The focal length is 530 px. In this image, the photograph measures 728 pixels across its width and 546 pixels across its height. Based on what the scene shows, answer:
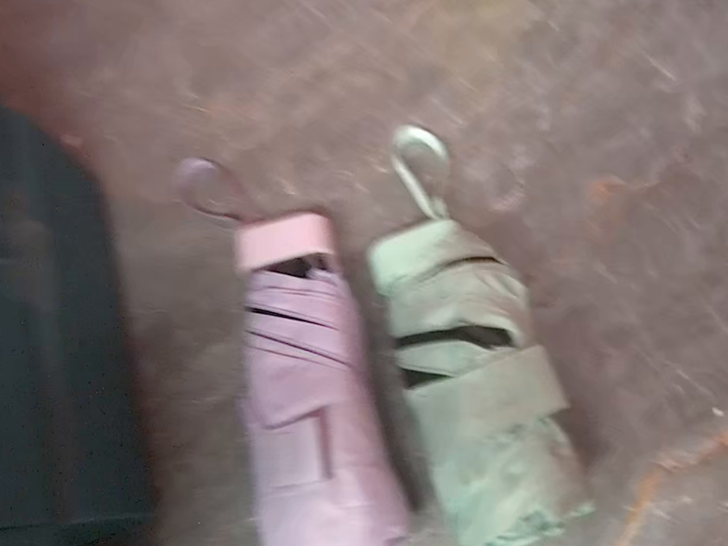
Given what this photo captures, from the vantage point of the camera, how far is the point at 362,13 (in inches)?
15.49

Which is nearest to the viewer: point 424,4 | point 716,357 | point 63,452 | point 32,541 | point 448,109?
point 32,541

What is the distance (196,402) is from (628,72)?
33.1 centimetres

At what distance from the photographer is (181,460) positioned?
0.304m

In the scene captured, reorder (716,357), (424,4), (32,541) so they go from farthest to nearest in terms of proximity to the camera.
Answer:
(424,4) → (716,357) → (32,541)

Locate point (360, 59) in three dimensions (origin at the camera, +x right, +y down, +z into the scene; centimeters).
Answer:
(0.1, -13.3, 38.0)

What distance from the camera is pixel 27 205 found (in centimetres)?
28.5

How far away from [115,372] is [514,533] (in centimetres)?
22.5

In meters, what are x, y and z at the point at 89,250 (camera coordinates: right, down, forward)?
(-0.154, -0.010, 0.327)

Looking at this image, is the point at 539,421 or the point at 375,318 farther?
the point at 375,318

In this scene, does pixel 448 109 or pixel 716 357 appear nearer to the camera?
pixel 716 357

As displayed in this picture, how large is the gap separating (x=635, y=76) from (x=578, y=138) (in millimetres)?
58

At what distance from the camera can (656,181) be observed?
0.315m

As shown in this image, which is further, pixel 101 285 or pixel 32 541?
pixel 101 285

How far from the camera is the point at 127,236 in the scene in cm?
36.0

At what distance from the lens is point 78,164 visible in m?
0.351

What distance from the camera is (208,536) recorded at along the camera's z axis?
286mm

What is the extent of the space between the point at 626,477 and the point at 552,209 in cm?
15.1

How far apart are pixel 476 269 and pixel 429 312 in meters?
0.032

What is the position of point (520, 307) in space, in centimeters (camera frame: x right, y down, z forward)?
(8.1, 1.7, 26.4)

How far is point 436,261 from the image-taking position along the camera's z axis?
11.04 inches

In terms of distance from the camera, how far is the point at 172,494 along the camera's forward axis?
0.298 m

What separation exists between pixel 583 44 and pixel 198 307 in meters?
0.295
